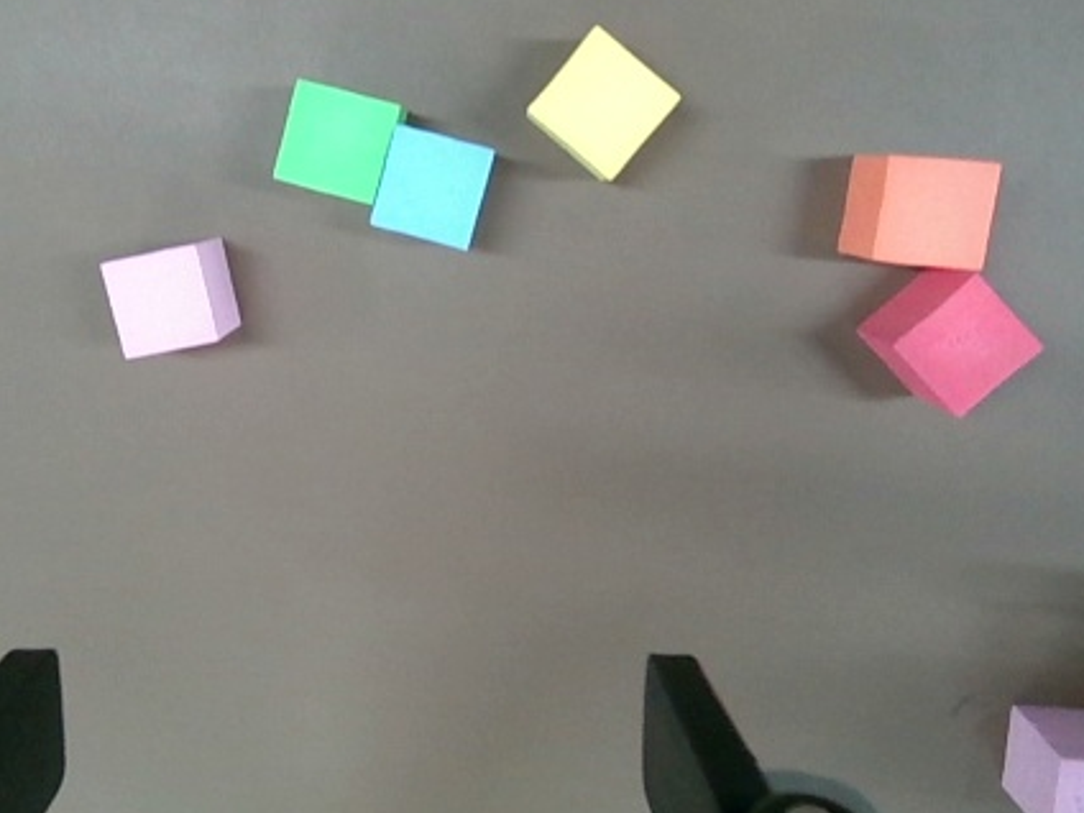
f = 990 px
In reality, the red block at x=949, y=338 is 7.0 cm wide.
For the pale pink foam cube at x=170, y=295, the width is 7.3 cm.
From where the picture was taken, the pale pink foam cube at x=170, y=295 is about 59.6 cm away.
